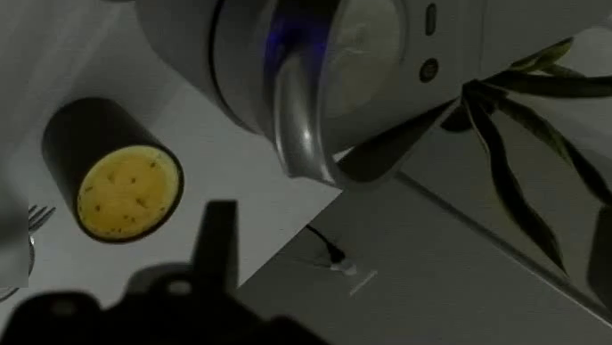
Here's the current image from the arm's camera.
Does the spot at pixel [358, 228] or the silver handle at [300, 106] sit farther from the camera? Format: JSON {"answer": "spot at pixel [358, 228]"}
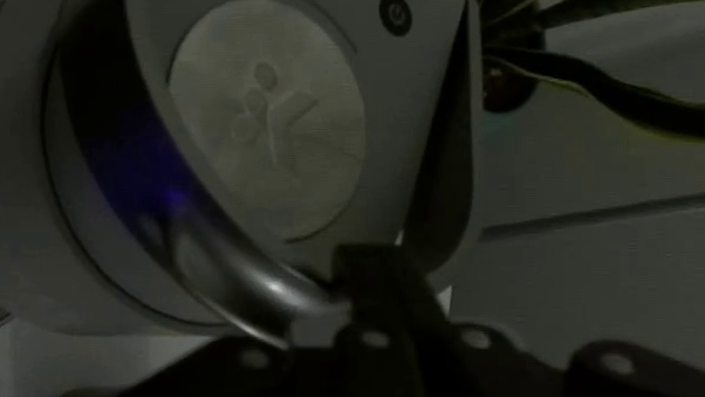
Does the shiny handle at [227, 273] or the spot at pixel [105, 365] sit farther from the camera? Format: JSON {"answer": "spot at pixel [105, 365]"}
